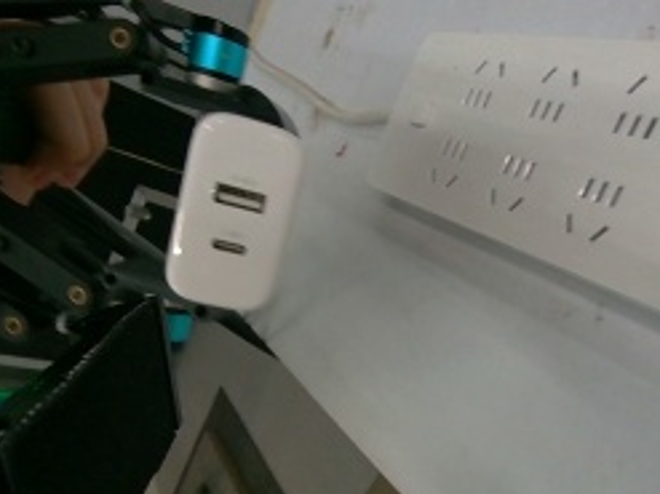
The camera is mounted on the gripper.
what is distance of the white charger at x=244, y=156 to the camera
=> 14.1 centimeters.
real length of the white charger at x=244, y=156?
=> 4.8 centimeters.
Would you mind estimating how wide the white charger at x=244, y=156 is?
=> 2.7 centimeters.
